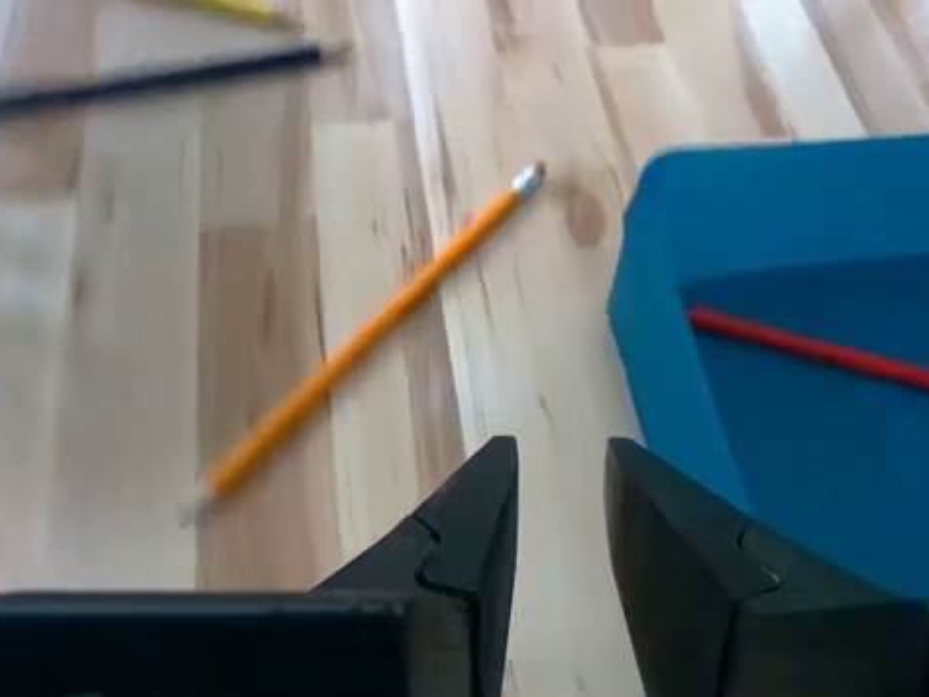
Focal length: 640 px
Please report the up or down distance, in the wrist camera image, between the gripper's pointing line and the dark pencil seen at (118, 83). up: 7.4 centimeters
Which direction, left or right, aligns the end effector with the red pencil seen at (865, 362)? right
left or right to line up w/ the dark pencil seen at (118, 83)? left
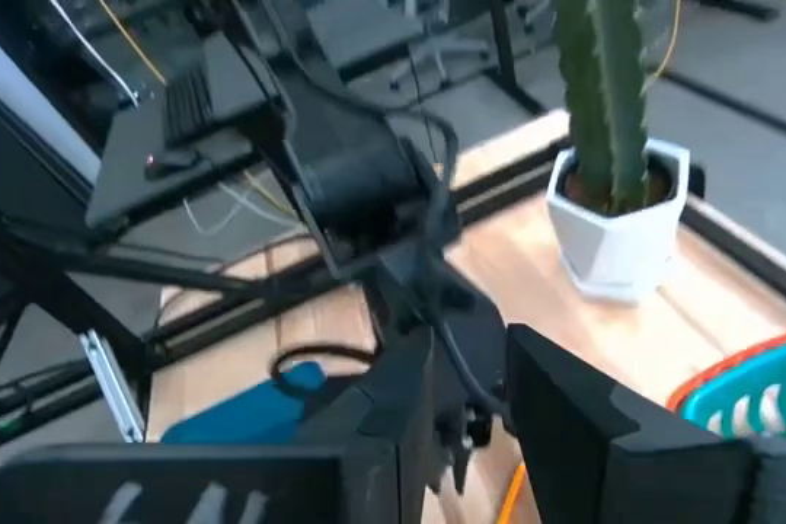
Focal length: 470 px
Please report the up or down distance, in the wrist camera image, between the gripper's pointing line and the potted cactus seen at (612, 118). up: 2.9 centimeters
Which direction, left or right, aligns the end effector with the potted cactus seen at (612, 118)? right
